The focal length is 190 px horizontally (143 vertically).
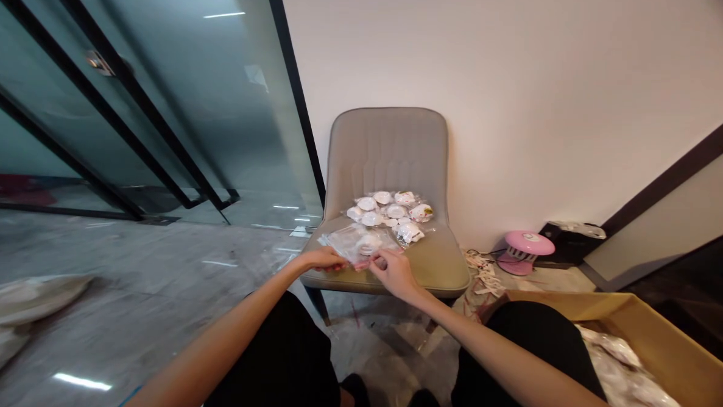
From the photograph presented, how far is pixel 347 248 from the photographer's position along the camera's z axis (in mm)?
558

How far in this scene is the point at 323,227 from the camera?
0.696m

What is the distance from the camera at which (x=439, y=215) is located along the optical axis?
26.11 inches

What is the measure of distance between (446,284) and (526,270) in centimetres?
82.3

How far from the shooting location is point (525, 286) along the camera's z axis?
90.8cm

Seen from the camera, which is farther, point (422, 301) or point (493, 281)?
point (493, 281)

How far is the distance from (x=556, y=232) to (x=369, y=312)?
0.958 m

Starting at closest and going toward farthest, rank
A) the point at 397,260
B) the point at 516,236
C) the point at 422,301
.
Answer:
the point at 422,301, the point at 397,260, the point at 516,236

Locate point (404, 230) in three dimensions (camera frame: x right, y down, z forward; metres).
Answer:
(0.135, 0.111, 0.599)

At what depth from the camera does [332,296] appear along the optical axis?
90.7 centimetres

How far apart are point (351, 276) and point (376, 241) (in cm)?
13.2

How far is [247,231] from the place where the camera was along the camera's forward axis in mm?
1406

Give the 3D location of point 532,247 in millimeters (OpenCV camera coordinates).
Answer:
(749, 256, 817)

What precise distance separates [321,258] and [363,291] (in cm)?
20.2

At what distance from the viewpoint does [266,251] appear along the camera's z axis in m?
1.210

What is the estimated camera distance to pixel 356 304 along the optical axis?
860 millimetres

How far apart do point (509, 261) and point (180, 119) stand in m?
1.790

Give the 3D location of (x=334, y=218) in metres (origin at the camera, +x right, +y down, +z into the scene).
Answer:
(-0.099, 0.072, 0.724)

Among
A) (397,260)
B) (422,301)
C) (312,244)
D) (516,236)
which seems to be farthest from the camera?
(516,236)

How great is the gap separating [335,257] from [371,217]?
9.53 inches

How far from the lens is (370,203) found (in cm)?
65.9

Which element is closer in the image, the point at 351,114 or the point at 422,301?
the point at 422,301
